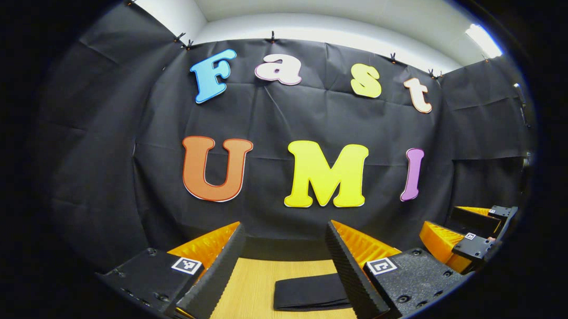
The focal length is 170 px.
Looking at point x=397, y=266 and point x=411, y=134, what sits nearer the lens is point x=397, y=266.
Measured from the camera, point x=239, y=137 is 62.3cm away.
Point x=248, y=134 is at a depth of 62.4cm.
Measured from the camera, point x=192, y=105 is 62.2cm away.
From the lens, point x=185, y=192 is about 61.7cm away.
